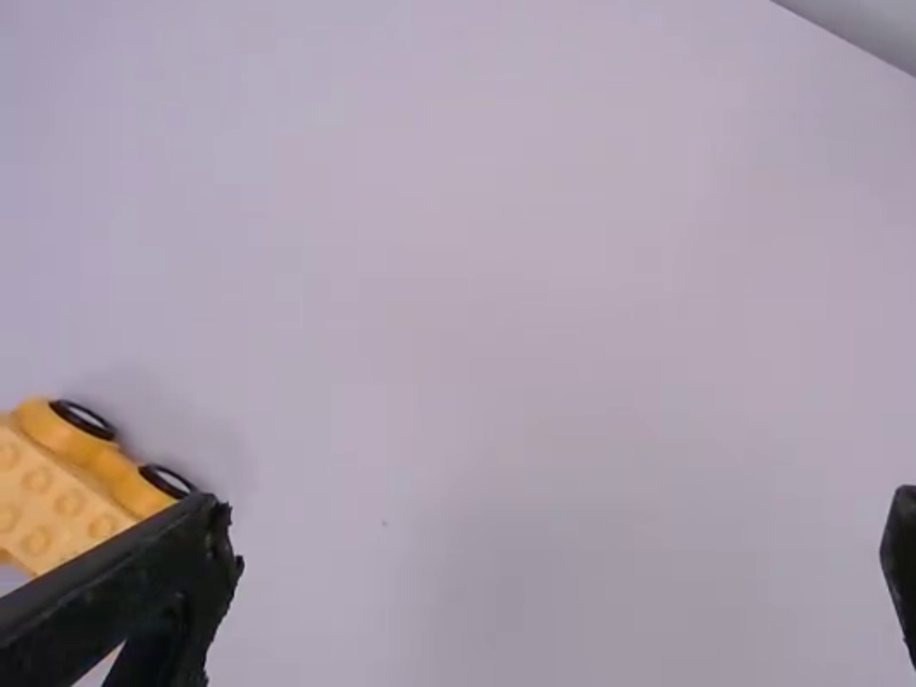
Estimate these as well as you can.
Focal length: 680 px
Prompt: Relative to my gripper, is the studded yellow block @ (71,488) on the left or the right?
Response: The studded yellow block @ (71,488)? left.

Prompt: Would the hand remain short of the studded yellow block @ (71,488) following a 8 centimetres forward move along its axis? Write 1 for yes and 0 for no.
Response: 1

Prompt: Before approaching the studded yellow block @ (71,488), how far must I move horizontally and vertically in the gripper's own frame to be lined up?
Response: Move 18.4 centimetres left and 10.8 centimetres down.

